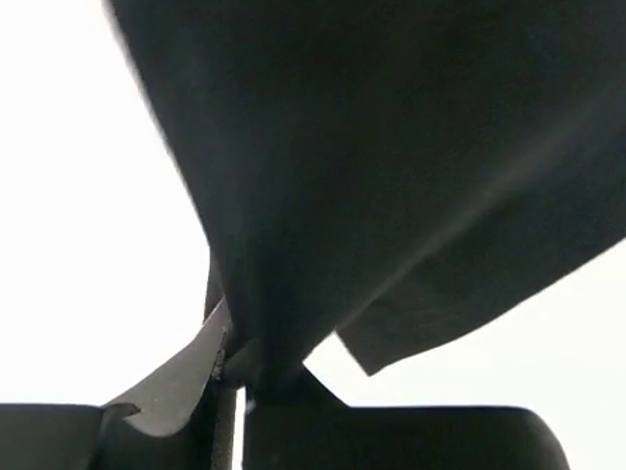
Tell me the distance from the viewpoint to the point at [456, 360]. [millimeters] Number only.
=> 250
Report the depth value at the point at [511, 162]. [millimeters] Number only.
=> 209
Seen from the camera, which is farther off, the point at [429, 373] or the point at [554, 117]?
=> point at [429, 373]
Need depth of the point at [422, 308] from the camera. [millimeters] Number only.
=> 249
The point at [587, 418] — depth? [millimeters] Number only.
=> 245
